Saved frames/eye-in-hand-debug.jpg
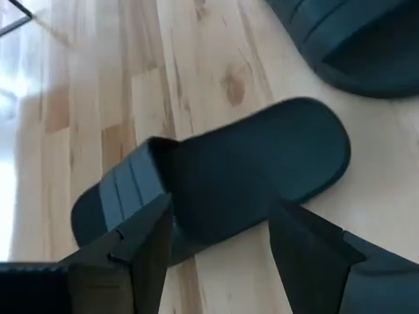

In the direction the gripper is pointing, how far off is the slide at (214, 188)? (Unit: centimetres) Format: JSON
{"result_cm": 9.3}
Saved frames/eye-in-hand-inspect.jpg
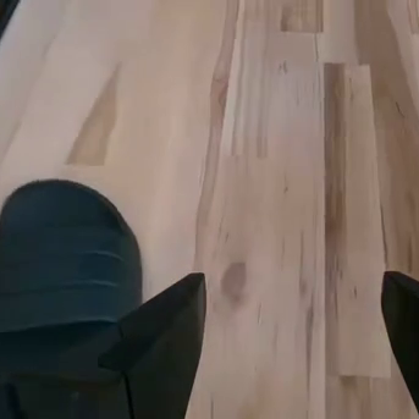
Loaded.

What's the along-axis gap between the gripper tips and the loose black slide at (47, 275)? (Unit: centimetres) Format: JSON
{"result_cm": 10.6}
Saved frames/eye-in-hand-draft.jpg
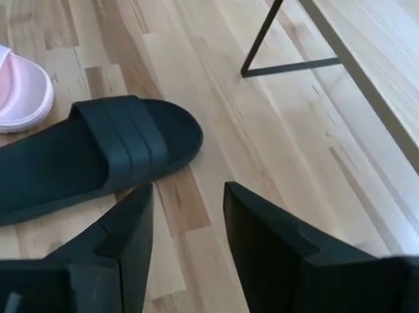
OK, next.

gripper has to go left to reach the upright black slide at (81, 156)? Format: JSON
{"result": true}
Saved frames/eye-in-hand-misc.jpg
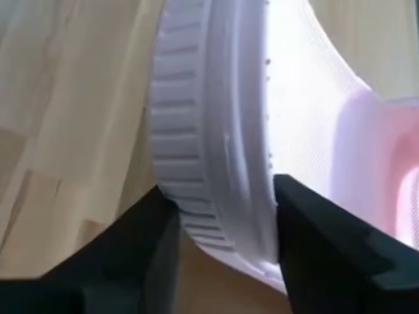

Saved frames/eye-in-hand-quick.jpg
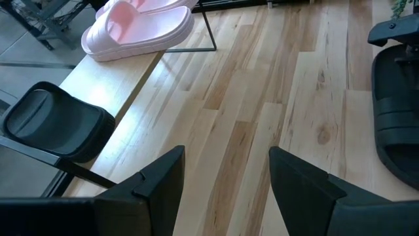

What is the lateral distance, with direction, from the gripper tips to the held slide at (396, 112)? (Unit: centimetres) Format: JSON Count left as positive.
{"left_cm": -23.3}
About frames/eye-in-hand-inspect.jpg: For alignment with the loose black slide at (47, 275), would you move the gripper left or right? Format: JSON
{"result": "left"}
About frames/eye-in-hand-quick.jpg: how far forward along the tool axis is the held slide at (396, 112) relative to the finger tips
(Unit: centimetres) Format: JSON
{"result_cm": 16.7}
